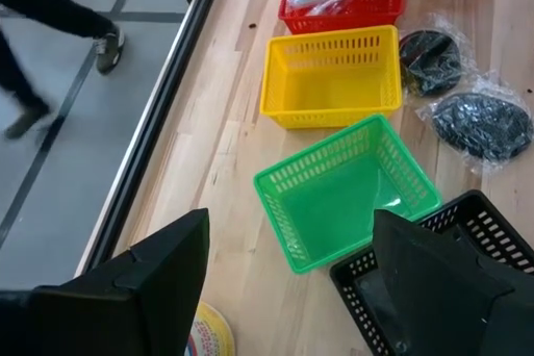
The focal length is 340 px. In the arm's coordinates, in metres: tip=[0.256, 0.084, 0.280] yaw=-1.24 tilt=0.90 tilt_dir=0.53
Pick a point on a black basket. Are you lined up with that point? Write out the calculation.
Black basket: pixel (468, 215)
Spot straight below the gripper: (338, 321)
Gap right in the image ≈ 0.134 m
Gap up in the image ≈ 0.085 m
Image right, in the arm's axes = (cos(yaw), sin(yaw)) = (cos(-1.24), sin(-1.24)) = (0.325, -0.946)
Image up, in the arm's axes = (-sin(yaw), cos(yaw)) = (0.946, 0.325)
Move = gap right * image right + gap up * image up = 0.134 * (0.325, -0.946) + 0.085 * (0.946, 0.325) = (0.124, -0.099) m
Target = tip + move = (0.256, 0.084) + (0.124, -0.099) = (0.380, -0.015) m
Distance to move = sqrt(0.124^2 + (-0.099)^2) = 0.159 m
Lined up (within 0.02 m)? 0.159 >= 0.02, so no
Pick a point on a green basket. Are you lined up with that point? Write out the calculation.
Green basket: pixel (355, 175)
Spot straight below the gripper: (338, 321)
Gap right in the image ≈ 0.037 m
Gap up in the image ≈ 0.152 m
Image right, in the arm's axes = (cos(yaw), sin(yaw)) = (cos(-1.24), sin(-1.24)) = (0.325, -0.946)
Image up, in the arm's axes = (-sin(yaw), cos(yaw)) = (0.946, 0.325)
Move = gap right * image right + gap up * image up = 0.037 * (0.325, -0.946) + 0.152 * (0.946, 0.325) = (0.156, 0.014) m
Target = tip + move = (0.256, 0.084) + (0.156, 0.014) = (0.412, 0.098) m
Distance to move = sqrt(0.156^2 + 0.014^2) = 0.157 m
Lined up (within 0.02 m)? 0.157 >= 0.02, so no
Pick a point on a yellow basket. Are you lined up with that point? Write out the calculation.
Yellow basket: pixel (332, 71)
Spot straight below the gripper: (338, 321)
Gap right in the image ≈ 0.029 m
Gap up in the image ≈ 0.299 m
Image right, in the arm's axes = (cos(yaw), sin(yaw)) = (cos(-1.24), sin(-1.24)) = (0.325, -0.946)
Image up, in the arm's axes = (-sin(yaw), cos(yaw)) = (0.946, 0.325)
Move = gap right * image right + gap up * image up = 0.029 * (0.325, -0.946) + 0.299 * (0.946, 0.325) = (0.292, 0.070) m
Target = tip + move = (0.256, 0.084) + (0.292, 0.070) = (0.548, 0.154) m
Distance to move = sqrt(0.292^2 + 0.070^2) = 0.300 m
Lined up (within 0.02 m)? 0.300 >= 0.02, so no
